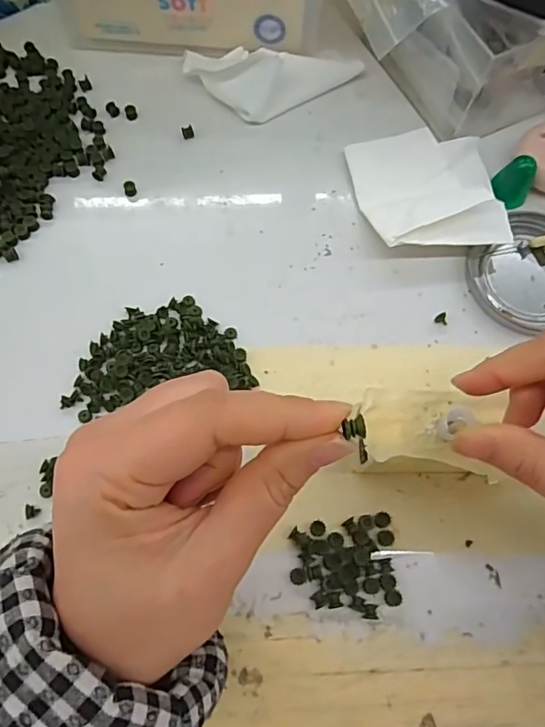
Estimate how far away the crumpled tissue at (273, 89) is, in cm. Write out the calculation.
Edge pixels: (186, 52), (360, 74)
Real size ≈ 11.6 cm
Apparent size = √((360 − 186)² + (74 − 52)²) = 175 px
Focal length ≈ 520 px
Depth = focal length × real size ÷ apparent size = 520 × 11.6 ÷ 175 = 34.5 cm
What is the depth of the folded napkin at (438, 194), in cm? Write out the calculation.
Edge pixels: (357, 203), (504, 205)
Real size ≈ 9.0 cm
Apparent size = √((504 − 357)² + (205 − 203)²) = 147 px
Depth = focal length × real size ÷ apparent size = 520 × 9.0 ÷ 147 = 31.8 cm
